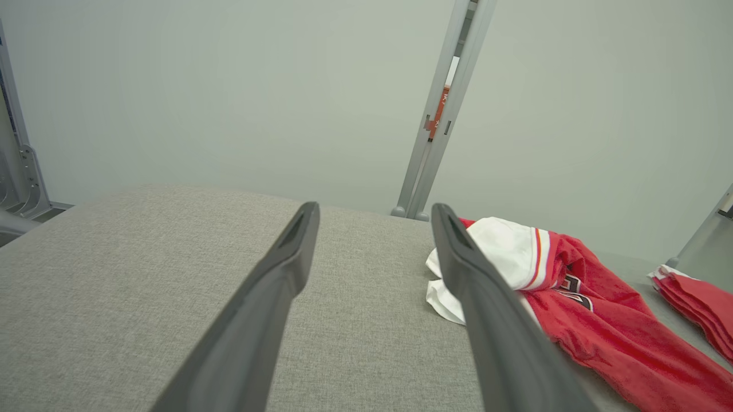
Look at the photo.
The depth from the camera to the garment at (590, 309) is 28.0 centimeters.
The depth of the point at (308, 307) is 26.1 centimeters.
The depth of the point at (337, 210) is 45.7 centimeters.
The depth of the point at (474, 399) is 21.6 centimeters.
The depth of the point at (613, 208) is 82.4 centimeters.
